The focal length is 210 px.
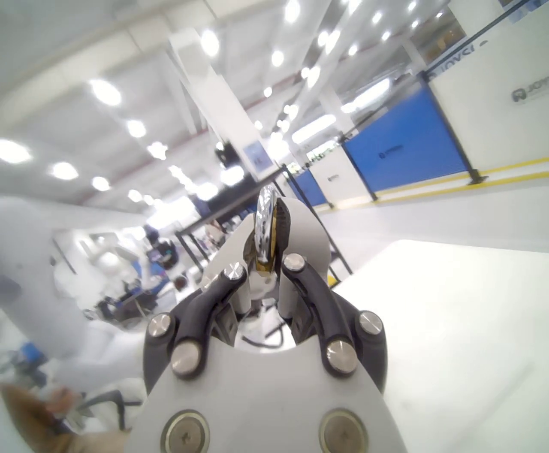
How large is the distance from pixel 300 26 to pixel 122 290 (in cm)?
683.9

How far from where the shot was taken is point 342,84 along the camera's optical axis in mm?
6095

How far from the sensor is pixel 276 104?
19.112ft

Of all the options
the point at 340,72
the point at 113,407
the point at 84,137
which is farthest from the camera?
the point at 340,72

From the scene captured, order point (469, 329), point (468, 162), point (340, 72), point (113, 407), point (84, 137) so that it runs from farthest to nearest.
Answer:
point (340, 72) > point (84, 137) > point (468, 162) > point (113, 407) > point (469, 329)

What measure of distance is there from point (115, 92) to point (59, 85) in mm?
928

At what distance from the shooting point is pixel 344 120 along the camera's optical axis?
5.924 metres

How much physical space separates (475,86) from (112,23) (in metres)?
4.112

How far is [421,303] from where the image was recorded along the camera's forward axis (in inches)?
16.31

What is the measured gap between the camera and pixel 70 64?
237.9 centimetres

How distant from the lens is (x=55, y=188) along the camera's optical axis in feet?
13.727

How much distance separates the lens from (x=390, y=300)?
1.543 ft

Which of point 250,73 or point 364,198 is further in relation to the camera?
point 250,73

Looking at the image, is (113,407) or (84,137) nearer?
(113,407)

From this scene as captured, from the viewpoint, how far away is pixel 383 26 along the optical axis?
4718mm

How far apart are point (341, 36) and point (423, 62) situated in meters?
2.557

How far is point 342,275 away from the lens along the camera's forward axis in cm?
198.8

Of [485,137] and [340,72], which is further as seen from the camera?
[340,72]

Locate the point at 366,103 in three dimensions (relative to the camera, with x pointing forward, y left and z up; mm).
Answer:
(5790, -2647, 3289)

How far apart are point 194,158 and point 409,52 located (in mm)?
6542

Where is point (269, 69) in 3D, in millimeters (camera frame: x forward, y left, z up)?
(4590, 94, 3386)

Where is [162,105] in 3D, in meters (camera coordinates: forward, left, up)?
(4.045, 2.260, 2.276)

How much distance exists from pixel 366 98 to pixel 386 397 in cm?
702.0
